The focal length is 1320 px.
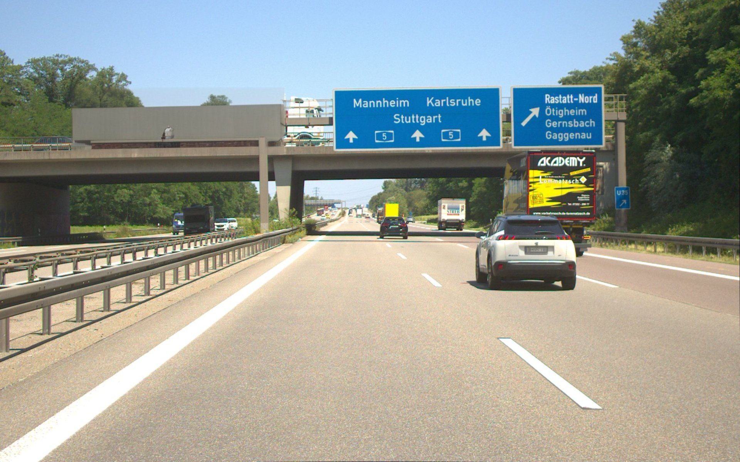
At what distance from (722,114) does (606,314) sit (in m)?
44.6

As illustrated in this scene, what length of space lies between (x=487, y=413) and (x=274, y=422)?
171 centimetres

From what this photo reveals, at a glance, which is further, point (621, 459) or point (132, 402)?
point (132, 402)

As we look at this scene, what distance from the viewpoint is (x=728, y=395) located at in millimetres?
11340

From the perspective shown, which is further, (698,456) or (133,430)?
(133,430)

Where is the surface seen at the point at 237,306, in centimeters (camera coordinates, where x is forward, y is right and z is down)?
(2141, -211, 129)

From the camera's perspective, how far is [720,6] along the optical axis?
67582 millimetres

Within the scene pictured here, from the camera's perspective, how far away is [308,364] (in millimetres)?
13298

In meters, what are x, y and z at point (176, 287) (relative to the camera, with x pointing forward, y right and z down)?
(26.44, -3.82, 1.22)

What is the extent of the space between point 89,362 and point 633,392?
5.53m

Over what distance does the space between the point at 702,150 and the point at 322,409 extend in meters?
63.8

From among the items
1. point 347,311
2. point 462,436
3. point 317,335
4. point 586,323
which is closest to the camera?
point 462,436

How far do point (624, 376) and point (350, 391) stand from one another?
2.95 m

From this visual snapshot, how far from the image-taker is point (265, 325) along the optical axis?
58.7 feet

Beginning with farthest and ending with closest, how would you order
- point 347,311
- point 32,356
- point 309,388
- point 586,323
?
point 347,311, point 586,323, point 32,356, point 309,388

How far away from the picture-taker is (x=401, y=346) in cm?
1525

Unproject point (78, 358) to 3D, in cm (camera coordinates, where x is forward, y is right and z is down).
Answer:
(1368, -300, 136)

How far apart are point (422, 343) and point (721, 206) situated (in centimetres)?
5084

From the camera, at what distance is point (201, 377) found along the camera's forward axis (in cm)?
1223

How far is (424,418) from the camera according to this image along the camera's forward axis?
9.96 m

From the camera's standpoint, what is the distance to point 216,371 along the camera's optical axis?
499 inches

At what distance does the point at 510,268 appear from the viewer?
83.0ft

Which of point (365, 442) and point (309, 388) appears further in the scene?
point (309, 388)
